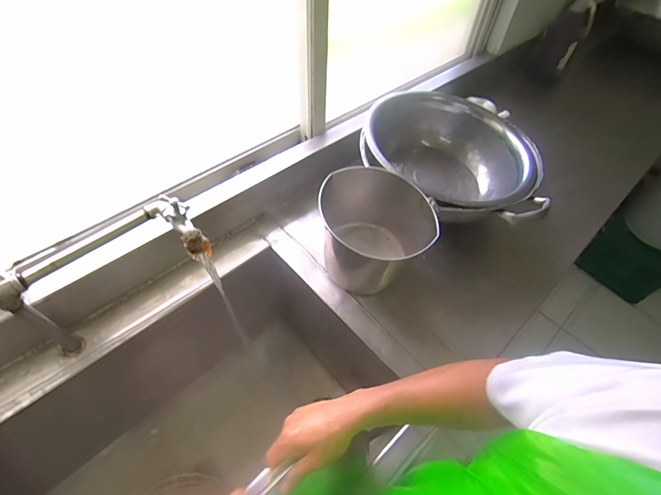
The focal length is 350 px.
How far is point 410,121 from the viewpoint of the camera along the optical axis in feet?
3.015

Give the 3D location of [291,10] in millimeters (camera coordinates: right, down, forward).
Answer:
(-88, -535, 784)

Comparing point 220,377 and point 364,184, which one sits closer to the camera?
point 364,184

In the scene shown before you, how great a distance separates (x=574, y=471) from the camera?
8.43 inches

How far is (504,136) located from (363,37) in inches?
33.22

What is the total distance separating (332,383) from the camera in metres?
0.988

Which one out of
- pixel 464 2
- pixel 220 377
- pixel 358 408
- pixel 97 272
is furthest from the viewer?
pixel 464 2

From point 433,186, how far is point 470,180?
0.125m

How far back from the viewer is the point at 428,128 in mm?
941

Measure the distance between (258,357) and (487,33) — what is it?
1.287 m

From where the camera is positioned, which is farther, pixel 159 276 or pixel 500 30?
pixel 500 30

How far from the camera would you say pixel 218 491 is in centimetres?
83.9

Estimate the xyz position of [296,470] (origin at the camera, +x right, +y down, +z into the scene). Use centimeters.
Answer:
(-4.2, 27.6, 43.1)

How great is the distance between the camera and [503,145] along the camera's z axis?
35.15 inches

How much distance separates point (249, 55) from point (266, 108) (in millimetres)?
131

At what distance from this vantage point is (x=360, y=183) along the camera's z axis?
697 mm

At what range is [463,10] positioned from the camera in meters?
1.095

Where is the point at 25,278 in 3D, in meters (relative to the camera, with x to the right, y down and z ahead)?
(-0.449, 0.045, 0.513)

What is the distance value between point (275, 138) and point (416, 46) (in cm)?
72.4

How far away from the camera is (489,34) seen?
1186 millimetres

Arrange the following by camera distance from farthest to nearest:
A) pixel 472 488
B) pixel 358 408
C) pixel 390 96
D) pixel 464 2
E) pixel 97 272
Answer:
pixel 464 2, pixel 390 96, pixel 97 272, pixel 358 408, pixel 472 488

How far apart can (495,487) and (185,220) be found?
521mm

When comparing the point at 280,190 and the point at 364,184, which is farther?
the point at 280,190
